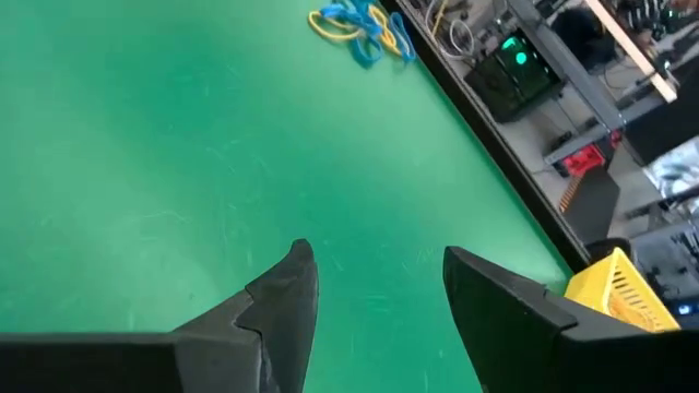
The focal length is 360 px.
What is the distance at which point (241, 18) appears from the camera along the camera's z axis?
0.291 m

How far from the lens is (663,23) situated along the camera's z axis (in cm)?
219.3

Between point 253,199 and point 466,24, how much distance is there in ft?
9.823

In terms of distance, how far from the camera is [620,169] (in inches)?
129.15

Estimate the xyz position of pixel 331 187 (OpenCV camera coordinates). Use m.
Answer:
(-0.017, -0.007, 0.260)

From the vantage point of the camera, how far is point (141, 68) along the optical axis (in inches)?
8.58

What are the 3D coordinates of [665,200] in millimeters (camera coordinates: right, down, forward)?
(2518, 30, 2850)

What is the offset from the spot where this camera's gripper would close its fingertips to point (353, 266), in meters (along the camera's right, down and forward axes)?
(-0.012, 0.028, 0.128)

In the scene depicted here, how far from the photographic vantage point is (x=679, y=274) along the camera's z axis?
2.642 meters

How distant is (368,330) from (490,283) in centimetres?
15.6

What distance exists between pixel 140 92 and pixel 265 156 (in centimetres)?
8.2

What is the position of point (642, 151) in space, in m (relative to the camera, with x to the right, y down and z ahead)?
(2.498, -0.394, 3.053)

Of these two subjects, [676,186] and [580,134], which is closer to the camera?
[580,134]

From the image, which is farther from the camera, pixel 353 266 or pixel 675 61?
pixel 675 61

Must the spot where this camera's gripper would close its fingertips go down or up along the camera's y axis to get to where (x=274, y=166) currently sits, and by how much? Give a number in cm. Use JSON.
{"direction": "up", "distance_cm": 3.9}

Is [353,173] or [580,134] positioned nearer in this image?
[353,173]

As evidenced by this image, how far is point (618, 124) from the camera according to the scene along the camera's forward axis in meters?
2.247

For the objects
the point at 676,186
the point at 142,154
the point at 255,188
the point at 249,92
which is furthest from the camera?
the point at 676,186

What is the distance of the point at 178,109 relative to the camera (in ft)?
0.720

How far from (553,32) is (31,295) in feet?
9.371

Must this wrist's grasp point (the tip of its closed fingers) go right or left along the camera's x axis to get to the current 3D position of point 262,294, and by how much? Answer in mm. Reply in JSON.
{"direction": "left", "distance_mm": 29}

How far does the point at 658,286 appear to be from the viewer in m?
2.645

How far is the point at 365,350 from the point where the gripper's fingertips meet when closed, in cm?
12.8

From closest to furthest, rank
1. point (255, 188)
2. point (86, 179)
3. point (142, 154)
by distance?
point (86, 179) < point (142, 154) < point (255, 188)

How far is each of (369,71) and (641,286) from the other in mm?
349

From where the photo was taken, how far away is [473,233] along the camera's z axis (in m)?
0.330

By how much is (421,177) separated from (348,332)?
164mm
